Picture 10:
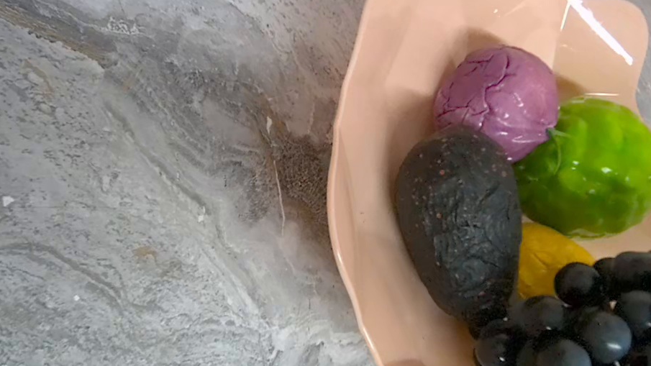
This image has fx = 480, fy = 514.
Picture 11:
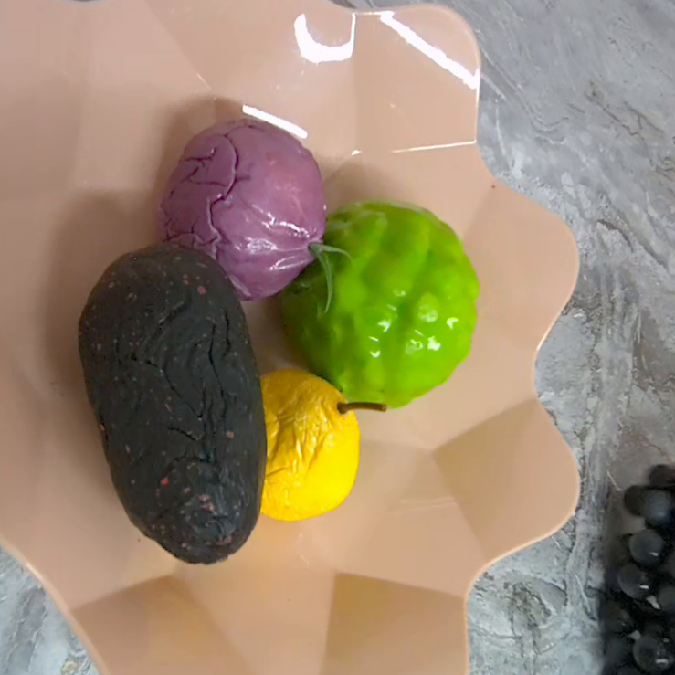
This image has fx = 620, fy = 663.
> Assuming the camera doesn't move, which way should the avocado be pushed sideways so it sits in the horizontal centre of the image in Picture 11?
right
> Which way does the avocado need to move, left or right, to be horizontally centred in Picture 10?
left
